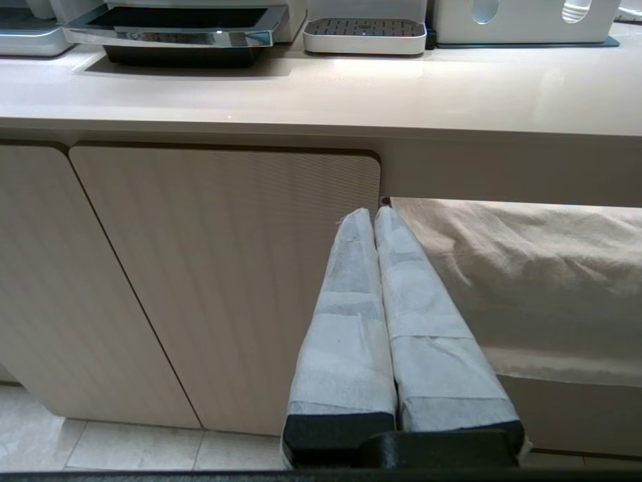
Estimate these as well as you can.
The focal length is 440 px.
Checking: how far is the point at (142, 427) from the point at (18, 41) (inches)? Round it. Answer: 37in
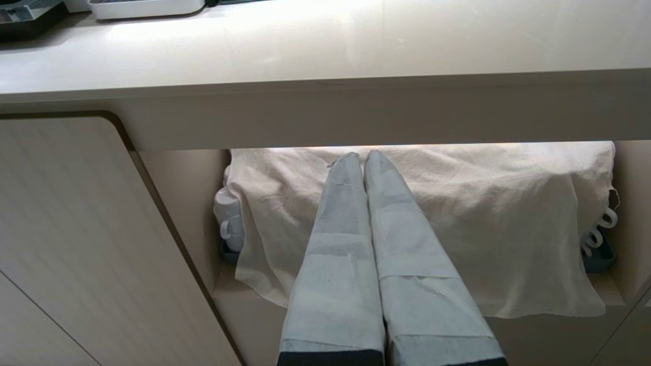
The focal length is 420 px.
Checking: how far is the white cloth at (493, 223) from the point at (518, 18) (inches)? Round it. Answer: 14in
